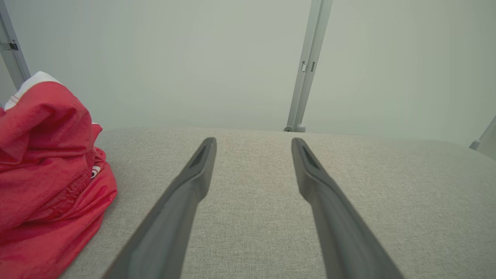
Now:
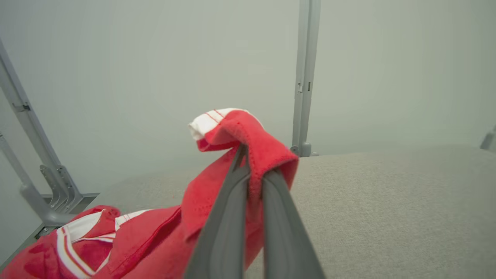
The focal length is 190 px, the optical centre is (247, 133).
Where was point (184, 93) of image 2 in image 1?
[184, 54]
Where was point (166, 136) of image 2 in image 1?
[160, 97]
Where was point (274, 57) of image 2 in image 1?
[282, 29]
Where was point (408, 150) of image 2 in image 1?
[401, 138]
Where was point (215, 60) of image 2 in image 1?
[222, 22]
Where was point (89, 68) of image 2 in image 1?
[86, 10]
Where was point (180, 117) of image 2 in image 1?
[177, 80]
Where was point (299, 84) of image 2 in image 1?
[303, 62]
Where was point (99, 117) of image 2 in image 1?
[90, 67]
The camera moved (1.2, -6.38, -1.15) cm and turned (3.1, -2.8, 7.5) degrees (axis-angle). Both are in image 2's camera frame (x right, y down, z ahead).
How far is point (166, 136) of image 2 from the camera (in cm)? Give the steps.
Same point in image 1: (160, 97)
Lens distortion: small
Without the rotation = (160, 97) rotated by (-3.1, 2.8, -7.5) degrees = (168, 119)
Disparity in y = 119 - 136 = -17 px
Pixels from centre = 119 - 133 = -14 px
Depth = (focal length · move down - pixels from centre · move ahead) / disparity = (190 · (-6.38) - (-14) · (-1.15)) / (-17) = (-1212.2 - 16.1) / (-17) = -1228.3 / (-17) = 72.3 cm
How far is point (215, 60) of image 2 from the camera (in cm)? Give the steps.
Same point in image 1: (222, 22)
Lens distortion: small
Without the rotation = (222, 22) rotated by (-3.1, 2.8, -7.5) degrees = (219, 39)
Disparity in y = 39 - 60 = -21 px
Pixels from centre = 39 - 133 = -94 px
Depth = (focal length · move down - pixels from centre · move ahead) / disparity = (190 · (-6.38) - (-94) · (-1.15)) / (-21) = (-1212.2 - 108.1) / (-21) = -1320.3 / (-21) = 62.9 cm
